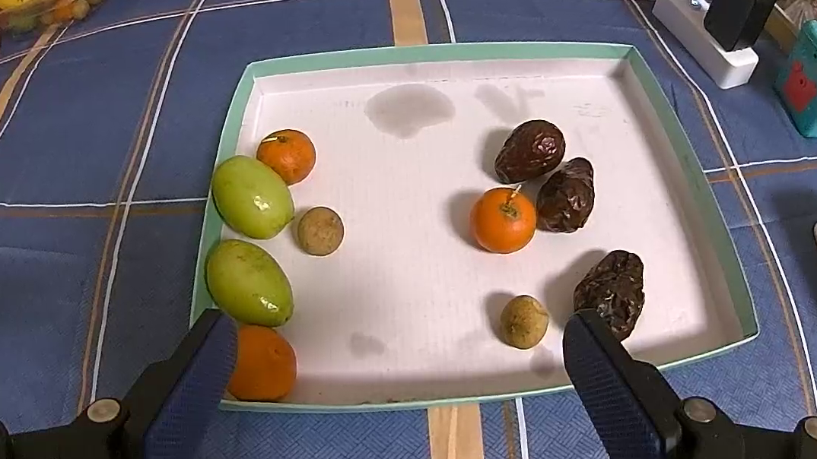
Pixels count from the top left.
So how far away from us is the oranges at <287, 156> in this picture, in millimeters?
265 mm
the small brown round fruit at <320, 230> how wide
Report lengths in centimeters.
2.8 cm
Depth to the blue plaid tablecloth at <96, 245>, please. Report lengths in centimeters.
26.5 cm
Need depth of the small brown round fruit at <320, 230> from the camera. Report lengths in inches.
9.5 in
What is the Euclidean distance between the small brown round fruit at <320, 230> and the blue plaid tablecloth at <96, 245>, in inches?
6.5 in
